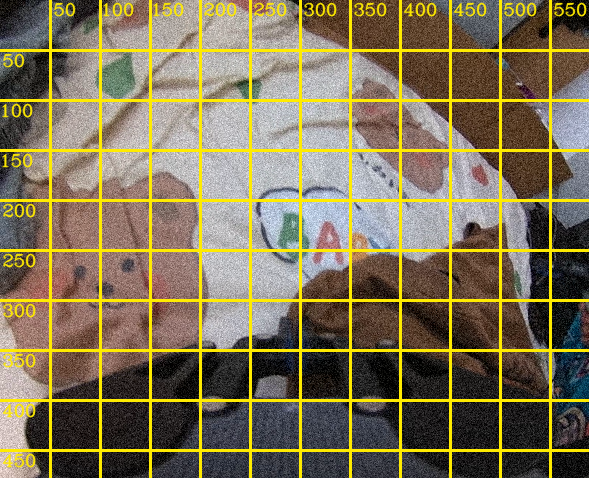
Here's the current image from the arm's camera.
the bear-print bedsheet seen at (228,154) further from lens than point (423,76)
No.

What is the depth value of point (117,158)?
0.186 metres.

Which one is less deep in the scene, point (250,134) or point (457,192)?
Point (250,134).

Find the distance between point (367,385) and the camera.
0.064 metres.

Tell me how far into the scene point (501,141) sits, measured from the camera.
0.485 metres.

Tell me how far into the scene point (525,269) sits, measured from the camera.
0.444 metres.

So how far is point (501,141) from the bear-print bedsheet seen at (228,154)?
0.663 metres.

